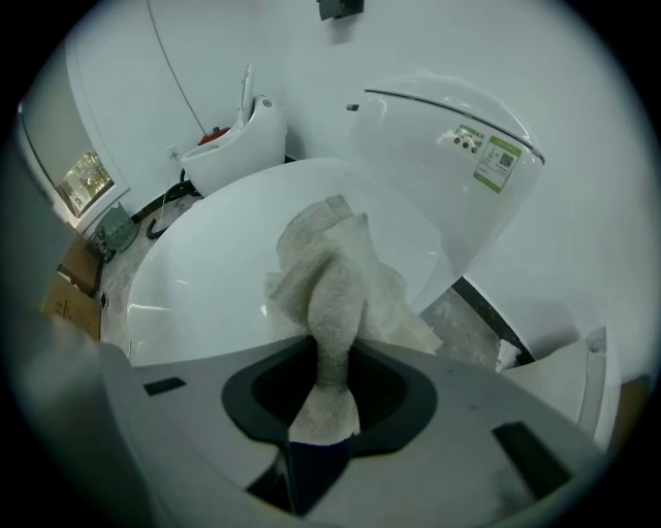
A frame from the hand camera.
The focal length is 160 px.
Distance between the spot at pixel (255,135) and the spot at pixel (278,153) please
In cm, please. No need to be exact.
Roughly 19 cm.
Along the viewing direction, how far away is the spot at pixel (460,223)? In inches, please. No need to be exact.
Close to 9 in.
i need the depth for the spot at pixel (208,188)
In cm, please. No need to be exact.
Around 76 cm.
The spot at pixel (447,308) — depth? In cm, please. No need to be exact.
I'd say 30 cm.
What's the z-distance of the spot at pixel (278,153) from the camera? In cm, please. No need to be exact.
83 cm or so.
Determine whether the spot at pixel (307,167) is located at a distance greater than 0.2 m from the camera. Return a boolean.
True
